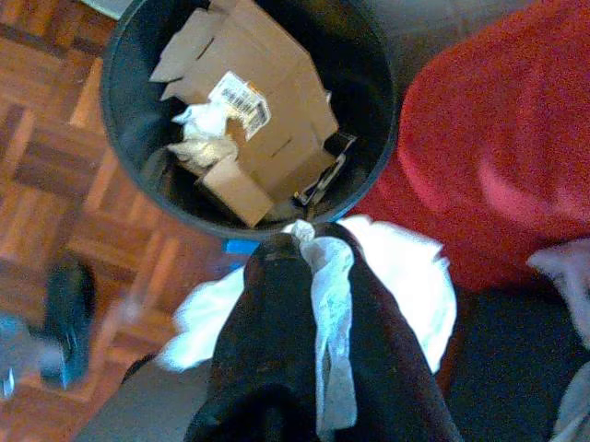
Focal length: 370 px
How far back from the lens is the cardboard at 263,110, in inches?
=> 18.7 in
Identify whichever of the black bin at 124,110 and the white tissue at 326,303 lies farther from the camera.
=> the black bin
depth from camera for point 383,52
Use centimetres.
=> 38.9 cm
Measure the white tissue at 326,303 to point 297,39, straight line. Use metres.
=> 0.467 m
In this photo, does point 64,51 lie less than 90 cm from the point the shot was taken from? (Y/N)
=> Y
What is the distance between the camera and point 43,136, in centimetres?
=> 62.8 cm
